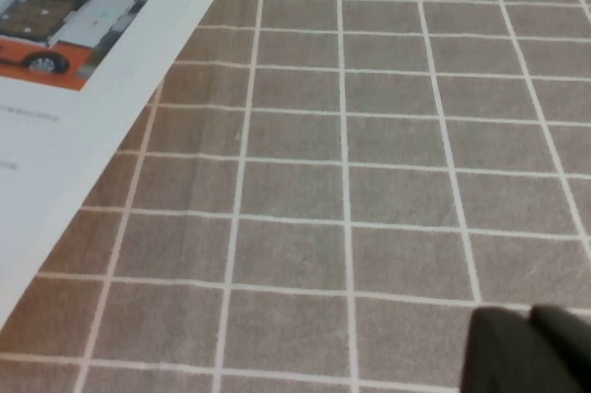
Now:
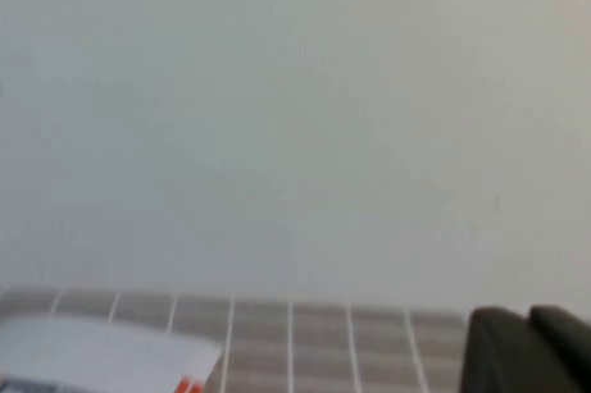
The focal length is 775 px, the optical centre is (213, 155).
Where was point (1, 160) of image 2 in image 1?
out of view
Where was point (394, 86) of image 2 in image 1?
out of view
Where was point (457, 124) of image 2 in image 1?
out of view
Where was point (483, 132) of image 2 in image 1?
out of view
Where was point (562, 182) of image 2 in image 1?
out of view
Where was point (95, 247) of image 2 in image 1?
out of view
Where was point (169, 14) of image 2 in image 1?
out of view
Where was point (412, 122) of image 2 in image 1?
out of view
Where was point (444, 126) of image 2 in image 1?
out of view
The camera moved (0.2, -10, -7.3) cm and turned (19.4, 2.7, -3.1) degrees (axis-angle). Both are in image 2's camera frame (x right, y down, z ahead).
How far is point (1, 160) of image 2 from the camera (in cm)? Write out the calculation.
Same point in image 1: out of view, so can't triangulate
Depth ≈ 62.1 cm
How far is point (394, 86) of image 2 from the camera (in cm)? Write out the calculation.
Same point in image 1: out of view, so can't triangulate
Depth ≈ 57.1 cm
